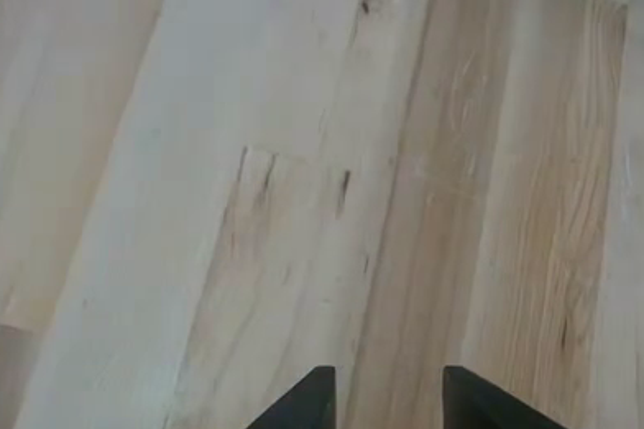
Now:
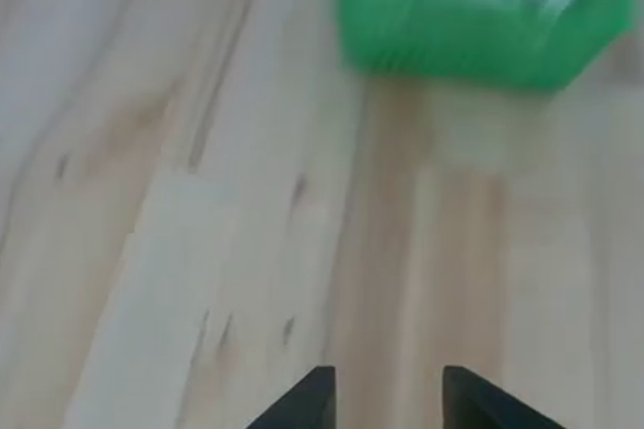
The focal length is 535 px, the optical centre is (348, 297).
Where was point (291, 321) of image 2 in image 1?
[348, 175]
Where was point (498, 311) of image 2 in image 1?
[606, 183]
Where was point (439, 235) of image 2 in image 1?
[539, 81]
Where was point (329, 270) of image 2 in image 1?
[398, 115]
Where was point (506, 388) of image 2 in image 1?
[609, 278]
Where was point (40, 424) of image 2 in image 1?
[38, 280]
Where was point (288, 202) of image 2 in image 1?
[349, 23]
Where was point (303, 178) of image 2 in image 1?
out of view
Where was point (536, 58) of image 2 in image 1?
out of view
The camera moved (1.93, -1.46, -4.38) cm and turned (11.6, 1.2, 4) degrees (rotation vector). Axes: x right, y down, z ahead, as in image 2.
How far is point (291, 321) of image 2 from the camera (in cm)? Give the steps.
Match in image 1: (348, 175)
Lens distortion: small
Corrected for the turn = (348, 175) rotated by (-11.6, -1.2, -4) degrees = (332, 286)
Shift in x = 332 - 291 = 41 px
Pixels from centre = 332 - 348 = -16 px
Depth = (focal length * move right - pixels from centre * move ahead) / shift = (535 * 1.93 - (-16) * (-4.38)) / 41 = (1032.55 - 70.08) / 41 = 962.47 / 41 = 23.5 cm
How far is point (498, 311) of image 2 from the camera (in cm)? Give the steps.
Match in image 1: (606, 183)
Lens distortion: small
Corrected for the turn = (606, 183) rotated by (-11.6, -1.2, -4) degrees = (582, 277)
Shift in x = 582 - 498 = 84 px
Pixels from centre = 582 - 348 = 234 px
Depth = (focal length * move right - pixels from centre * move ahead) / shift = (535 * 1.93 - 234 * (-4.38)) / 84 = (1032.55 - (-1024.92)) / 84 = 2057.47 / 84 = 24.5 cm
